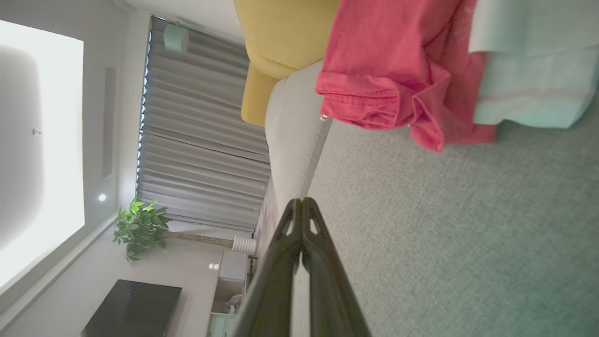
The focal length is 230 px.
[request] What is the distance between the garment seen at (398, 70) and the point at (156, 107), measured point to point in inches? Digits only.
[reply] 154.3
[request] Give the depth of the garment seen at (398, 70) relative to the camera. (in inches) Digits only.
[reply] 5.4
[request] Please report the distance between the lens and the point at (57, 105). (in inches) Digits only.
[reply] 88.9
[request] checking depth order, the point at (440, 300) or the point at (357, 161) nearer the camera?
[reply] point at (440, 300)
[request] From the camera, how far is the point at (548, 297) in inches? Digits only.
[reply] 3.5
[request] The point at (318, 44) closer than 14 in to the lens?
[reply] No.
